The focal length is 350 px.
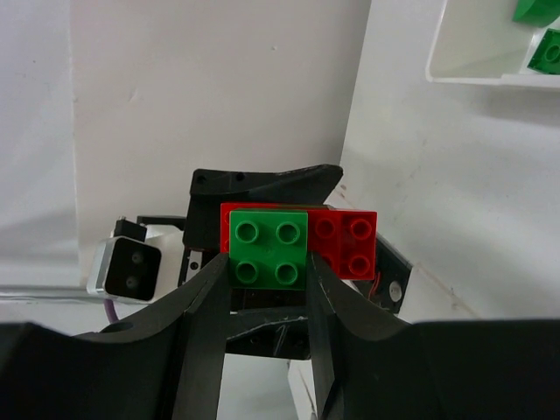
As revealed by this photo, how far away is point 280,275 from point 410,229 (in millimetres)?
387

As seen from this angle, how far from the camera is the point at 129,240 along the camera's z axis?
0.250 meters

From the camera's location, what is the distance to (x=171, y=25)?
2.131 feet

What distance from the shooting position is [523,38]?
12.17 inches

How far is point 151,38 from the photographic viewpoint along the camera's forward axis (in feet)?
2.129

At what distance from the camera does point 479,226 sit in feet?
1.184

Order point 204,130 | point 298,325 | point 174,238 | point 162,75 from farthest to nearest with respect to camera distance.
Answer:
1. point 204,130
2. point 162,75
3. point 174,238
4. point 298,325

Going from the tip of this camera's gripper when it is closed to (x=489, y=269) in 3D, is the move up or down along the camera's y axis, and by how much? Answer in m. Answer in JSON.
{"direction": "down", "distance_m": 0.039}

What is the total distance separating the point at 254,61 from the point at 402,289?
52.4 centimetres

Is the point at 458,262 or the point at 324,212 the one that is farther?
the point at 458,262

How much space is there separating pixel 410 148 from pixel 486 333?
499 millimetres

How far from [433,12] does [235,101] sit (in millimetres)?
404

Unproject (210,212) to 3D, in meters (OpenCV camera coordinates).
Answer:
(-0.055, 0.000, 0.267)

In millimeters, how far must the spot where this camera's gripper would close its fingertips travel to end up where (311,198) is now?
92

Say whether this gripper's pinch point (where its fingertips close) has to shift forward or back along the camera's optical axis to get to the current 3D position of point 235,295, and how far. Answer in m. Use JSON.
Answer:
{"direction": "forward", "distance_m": 0.104}

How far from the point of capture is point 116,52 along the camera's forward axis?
644 mm

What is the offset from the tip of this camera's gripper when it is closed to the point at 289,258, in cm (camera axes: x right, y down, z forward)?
(0.8, -0.1, -1.1)

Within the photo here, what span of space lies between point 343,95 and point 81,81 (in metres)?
0.531

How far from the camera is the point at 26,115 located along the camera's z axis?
27.57 inches

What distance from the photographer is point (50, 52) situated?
0.667 m

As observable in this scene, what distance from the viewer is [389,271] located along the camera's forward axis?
51.0 centimetres

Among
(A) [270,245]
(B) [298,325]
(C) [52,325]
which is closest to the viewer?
(A) [270,245]

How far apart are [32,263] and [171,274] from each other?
29.92 inches

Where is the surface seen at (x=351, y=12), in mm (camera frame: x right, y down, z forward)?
(145, -416, 713)

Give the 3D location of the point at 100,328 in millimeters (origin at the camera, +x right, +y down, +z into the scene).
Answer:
(-465, 297, 877)

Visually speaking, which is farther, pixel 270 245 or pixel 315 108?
pixel 315 108

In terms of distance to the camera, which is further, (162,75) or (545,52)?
(162,75)
